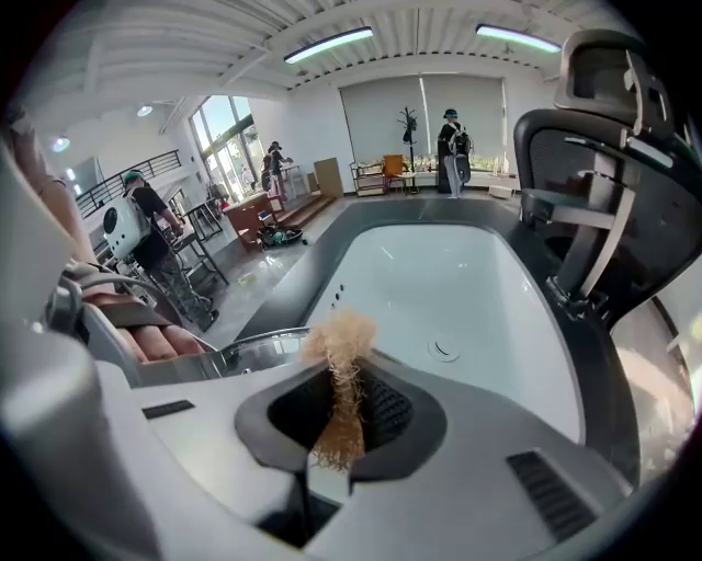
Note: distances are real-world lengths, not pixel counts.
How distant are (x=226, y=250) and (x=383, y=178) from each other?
3.464m

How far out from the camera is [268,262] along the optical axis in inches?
78.60

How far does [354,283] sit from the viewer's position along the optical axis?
1.015 ft

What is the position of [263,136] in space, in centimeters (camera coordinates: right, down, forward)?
(-214.1, -352.2, 314.2)

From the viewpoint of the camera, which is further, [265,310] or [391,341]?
[391,341]

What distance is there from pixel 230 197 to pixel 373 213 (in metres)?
4.650

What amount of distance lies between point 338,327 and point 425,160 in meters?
4.154

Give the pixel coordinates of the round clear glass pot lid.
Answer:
(258,348)

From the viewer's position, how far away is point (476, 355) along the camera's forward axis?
0.190 metres

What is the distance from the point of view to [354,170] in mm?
3391

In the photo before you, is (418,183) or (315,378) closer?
(315,378)

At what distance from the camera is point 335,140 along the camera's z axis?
312.3 cm

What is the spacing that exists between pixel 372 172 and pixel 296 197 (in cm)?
192.3

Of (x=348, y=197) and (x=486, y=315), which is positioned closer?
(x=486, y=315)

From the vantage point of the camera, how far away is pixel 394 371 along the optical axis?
0.079 meters

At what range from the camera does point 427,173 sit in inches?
118.03

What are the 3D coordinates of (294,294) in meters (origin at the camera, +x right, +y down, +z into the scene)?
(-0.081, 0.027, 0.239)

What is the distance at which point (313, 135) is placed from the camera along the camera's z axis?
3.083 meters
